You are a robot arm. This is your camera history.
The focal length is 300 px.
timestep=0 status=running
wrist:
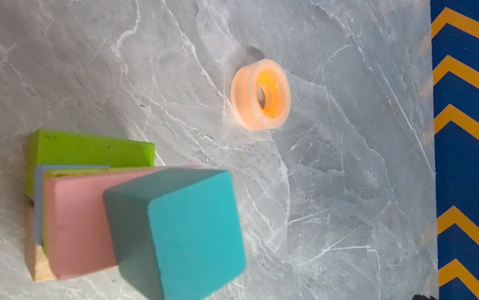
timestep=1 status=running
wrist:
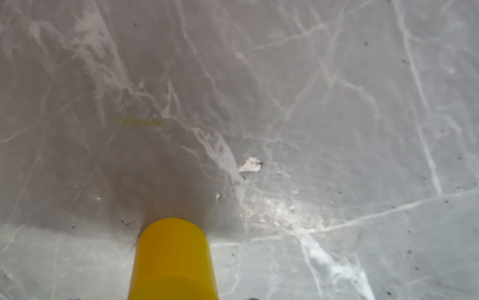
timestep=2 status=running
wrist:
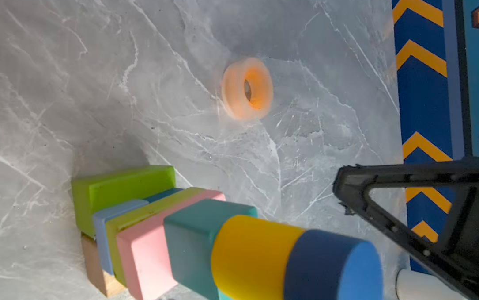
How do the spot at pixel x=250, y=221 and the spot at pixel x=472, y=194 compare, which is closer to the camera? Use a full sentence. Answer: When the spot at pixel x=250, y=221 and the spot at pixel x=472, y=194 are compared by distance to the camera, the closer is the spot at pixel x=250, y=221.
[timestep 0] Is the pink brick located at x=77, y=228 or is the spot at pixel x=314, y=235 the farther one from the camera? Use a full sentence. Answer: Of the pink brick located at x=77, y=228 and the spot at pixel x=314, y=235, the more remote from the camera is the spot at pixel x=314, y=235.
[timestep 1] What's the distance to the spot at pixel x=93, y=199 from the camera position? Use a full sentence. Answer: The estimated depth of the spot at pixel x=93, y=199 from the camera is 0.104 meters.
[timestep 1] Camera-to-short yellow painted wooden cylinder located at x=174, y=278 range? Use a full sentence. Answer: The range from the camera to the short yellow painted wooden cylinder located at x=174, y=278 is 0.088 meters.
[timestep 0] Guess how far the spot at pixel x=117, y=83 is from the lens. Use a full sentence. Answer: From the lens, the spot at pixel x=117, y=83 is about 0.171 meters away.
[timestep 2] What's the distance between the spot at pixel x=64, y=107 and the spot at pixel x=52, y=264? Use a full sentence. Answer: The 3D distance between the spot at pixel x=64, y=107 and the spot at pixel x=52, y=264 comes to 0.090 meters.
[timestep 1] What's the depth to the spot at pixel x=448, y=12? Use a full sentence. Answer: The range from the camera to the spot at pixel x=448, y=12 is 0.112 meters.
